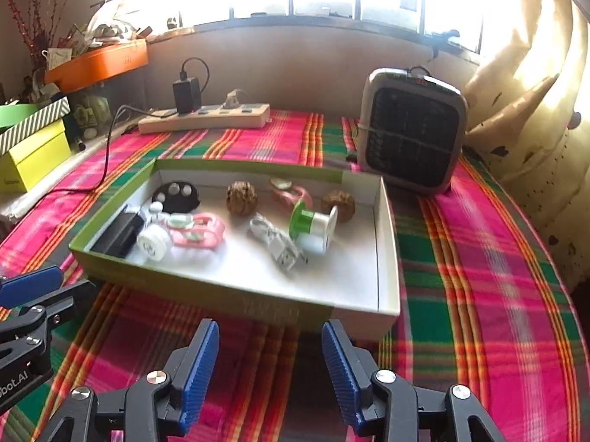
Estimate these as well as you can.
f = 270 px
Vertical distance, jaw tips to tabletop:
3.1 cm
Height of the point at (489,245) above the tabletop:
0.0 cm
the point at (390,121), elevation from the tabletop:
7.8 cm
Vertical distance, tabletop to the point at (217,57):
12.1 cm
